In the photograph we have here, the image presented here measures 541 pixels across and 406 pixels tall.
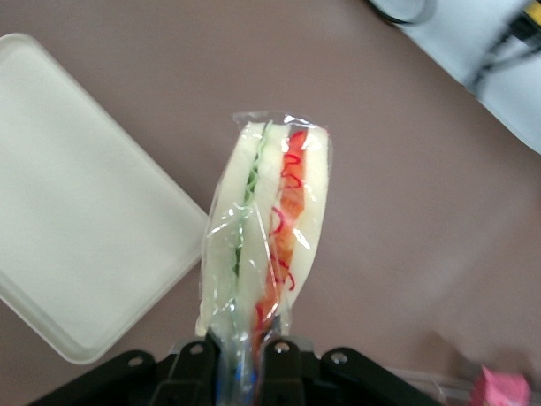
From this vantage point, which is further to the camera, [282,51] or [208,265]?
[282,51]

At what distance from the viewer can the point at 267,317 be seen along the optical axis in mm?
122

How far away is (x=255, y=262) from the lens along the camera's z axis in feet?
0.419

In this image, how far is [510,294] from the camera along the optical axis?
478 mm

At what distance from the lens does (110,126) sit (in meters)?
0.451

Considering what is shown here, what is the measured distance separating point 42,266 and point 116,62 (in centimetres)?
29.0

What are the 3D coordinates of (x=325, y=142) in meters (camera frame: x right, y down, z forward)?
(0.026, -0.028, 0.158)

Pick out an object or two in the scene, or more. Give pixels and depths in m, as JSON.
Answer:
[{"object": "cream tray", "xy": [64, 202], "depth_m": 0.451}, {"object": "wrapped wedge sandwich", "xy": [266, 225], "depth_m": 0.134}]

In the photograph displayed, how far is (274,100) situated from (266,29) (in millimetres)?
96

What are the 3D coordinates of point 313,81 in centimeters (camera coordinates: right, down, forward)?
(5.8, -16.5, 46.1)

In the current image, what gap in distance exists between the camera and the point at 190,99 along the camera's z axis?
45.6cm

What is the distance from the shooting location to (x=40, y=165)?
44.9 centimetres

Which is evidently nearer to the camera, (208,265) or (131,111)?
(208,265)

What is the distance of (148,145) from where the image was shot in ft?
1.494

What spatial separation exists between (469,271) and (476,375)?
148mm

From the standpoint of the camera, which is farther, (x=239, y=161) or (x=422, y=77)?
(x=422, y=77)

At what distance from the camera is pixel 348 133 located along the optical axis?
0.465 m

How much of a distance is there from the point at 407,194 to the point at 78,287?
465 mm
